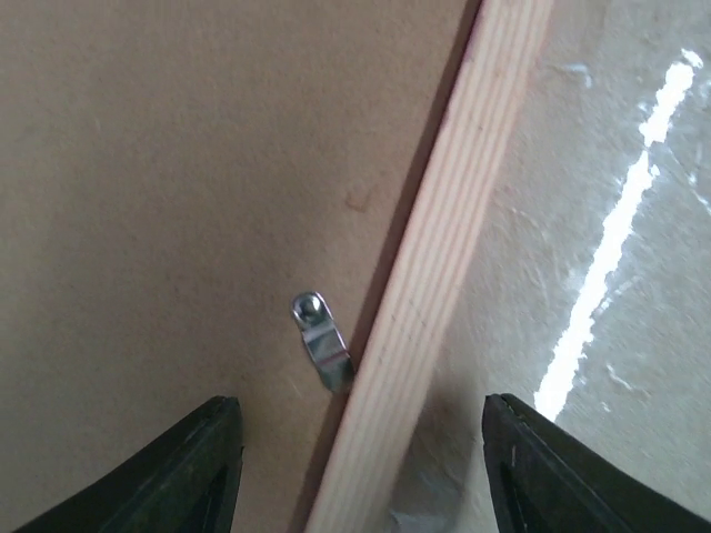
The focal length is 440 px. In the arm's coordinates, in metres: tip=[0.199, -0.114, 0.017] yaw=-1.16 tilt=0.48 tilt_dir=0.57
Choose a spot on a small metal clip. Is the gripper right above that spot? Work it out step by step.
Small metal clip: pixel (324, 343)
Where the gripper would land: (363, 420)
Gap right in the picture ≈ -0.009 m
Gap up in the picture ≈ 0.017 m
Picture right, in the arm's axes = (cos(yaw), sin(yaw)) = (cos(-1.16), sin(-1.16)) = (0.399, -0.917)
Picture up, in the arm's axes = (-sin(yaw), cos(yaw)) = (0.917, 0.399)
Move = gap right × picture right + gap up × picture up = -0.009 × (0.399, -0.917) + 0.017 × (0.917, 0.399) = (0.012, 0.015) m
Goal = tip + move = (0.199, -0.114) + (0.012, 0.015) = (0.211, -0.099) m
Distance to move = √(0.012² + 0.015²) = 0.019 m
Lined up (within 0.02 m)? 0.019 < 0.02, so yes
